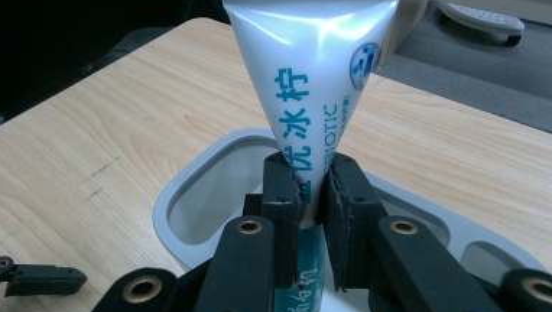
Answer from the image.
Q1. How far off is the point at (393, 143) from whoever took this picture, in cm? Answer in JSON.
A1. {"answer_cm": 30.7}

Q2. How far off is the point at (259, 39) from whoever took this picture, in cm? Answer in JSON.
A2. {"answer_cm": 7.4}

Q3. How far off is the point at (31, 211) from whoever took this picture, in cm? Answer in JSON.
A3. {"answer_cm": 26.8}

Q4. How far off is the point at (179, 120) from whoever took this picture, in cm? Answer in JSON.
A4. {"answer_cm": 33.8}

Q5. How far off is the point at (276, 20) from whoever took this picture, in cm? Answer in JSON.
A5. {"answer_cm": 7.2}

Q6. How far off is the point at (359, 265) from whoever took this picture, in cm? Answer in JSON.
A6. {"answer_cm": 7.8}

